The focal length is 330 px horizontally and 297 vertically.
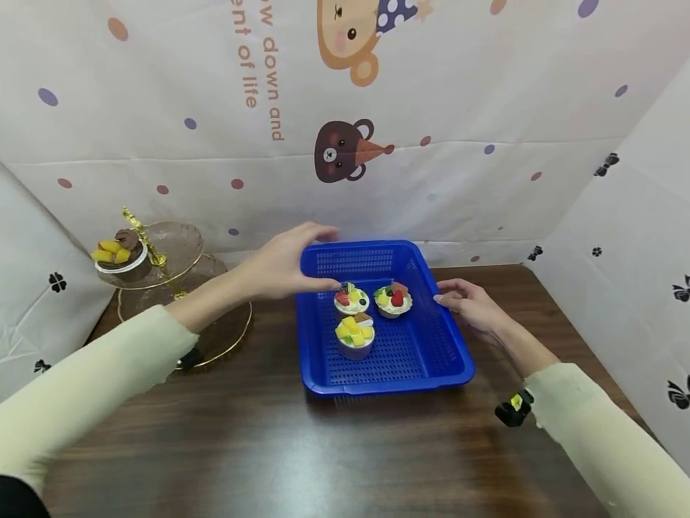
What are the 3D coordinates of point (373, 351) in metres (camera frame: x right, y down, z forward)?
(0.053, 0.197, 0.646)

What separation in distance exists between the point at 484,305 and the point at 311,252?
347mm

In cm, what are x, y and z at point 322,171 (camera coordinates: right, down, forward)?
(-3.6, -15.7, 53.5)

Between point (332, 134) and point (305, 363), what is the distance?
388 mm

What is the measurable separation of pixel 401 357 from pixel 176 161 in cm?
54.1

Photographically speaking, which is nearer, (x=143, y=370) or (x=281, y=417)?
(x=143, y=370)

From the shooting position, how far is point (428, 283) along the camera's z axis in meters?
0.66

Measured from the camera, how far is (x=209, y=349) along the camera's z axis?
0.63 m

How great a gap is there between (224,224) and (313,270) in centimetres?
22.4

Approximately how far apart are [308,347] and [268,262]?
0.718ft

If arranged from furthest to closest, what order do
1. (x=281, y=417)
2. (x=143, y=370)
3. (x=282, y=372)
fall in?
1. (x=282, y=372)
2. (x=281, y=417)
3. (x=143, y=370)

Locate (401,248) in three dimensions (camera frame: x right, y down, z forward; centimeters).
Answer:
(12.1, -2.5, 73.8)

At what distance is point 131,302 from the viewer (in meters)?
0.56

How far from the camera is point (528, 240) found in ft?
2.59

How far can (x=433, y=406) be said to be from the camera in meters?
0.59

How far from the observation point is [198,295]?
0.36 meters

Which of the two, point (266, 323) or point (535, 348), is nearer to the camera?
point (535, 348)

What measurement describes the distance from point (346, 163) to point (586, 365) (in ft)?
2.00

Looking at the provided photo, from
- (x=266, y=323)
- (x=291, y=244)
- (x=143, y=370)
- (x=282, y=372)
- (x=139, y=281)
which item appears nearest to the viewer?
(x=143, y=370)

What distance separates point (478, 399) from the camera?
24.03 inches

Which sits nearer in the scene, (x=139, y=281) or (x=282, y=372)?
(x=139, y=281)

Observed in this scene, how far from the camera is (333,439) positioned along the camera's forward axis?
1.736ft

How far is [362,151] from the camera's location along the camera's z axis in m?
0.52
